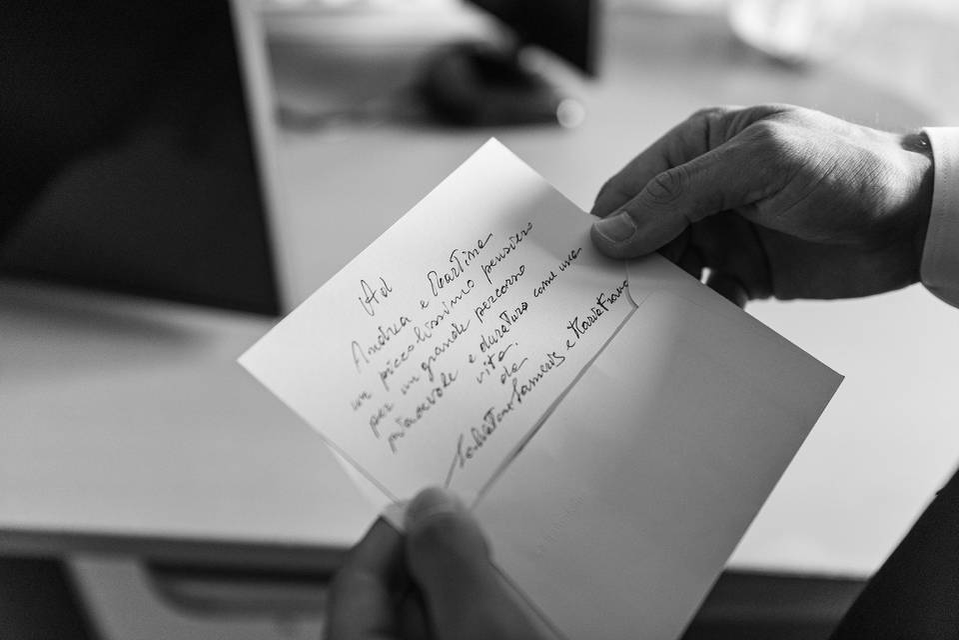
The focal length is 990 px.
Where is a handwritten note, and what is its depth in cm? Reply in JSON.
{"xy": [450, 332], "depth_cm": 32.9}
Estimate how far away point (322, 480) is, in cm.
43.7
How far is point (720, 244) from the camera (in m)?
0.428
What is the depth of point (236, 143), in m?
0.463
